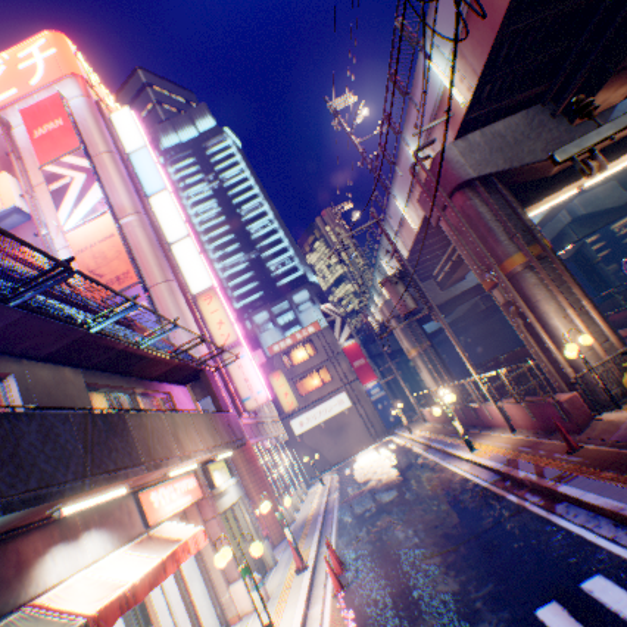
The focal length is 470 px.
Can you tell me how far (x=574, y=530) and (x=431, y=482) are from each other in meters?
9.67

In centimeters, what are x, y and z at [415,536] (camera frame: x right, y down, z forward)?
(268, 584, 1342)

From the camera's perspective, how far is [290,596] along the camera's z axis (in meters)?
13.4

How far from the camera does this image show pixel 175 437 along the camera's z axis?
1145 cm

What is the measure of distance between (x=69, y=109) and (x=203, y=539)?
26.1m

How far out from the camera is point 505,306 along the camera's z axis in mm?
17100

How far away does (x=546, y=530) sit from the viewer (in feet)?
31.6

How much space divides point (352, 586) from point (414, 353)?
83.9ft

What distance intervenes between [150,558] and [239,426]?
9.77m

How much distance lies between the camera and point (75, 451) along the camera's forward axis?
23.4 ft

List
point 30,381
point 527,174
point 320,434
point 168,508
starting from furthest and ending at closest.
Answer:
1. point 320,434
2. point 527,174
3. point 168,508
4. point 30,381

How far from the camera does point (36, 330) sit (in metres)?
8.55

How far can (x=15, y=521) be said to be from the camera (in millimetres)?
6239

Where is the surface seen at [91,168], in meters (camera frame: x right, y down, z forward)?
(-12.36, -8.13, 24.93)

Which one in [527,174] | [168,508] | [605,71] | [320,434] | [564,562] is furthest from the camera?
[320,434]

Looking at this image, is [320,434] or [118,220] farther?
[320,434]

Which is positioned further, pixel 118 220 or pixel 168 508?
pixel 118 220

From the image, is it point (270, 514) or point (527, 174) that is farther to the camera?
point (270, 514)

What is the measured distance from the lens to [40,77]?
2722 centimetres

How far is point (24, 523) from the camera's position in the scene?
6.84m

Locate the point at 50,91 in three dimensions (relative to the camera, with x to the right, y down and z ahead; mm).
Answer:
(-16341, -13802, 27189)

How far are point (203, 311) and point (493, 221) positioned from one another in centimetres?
1599

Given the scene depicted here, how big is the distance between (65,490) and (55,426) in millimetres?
941
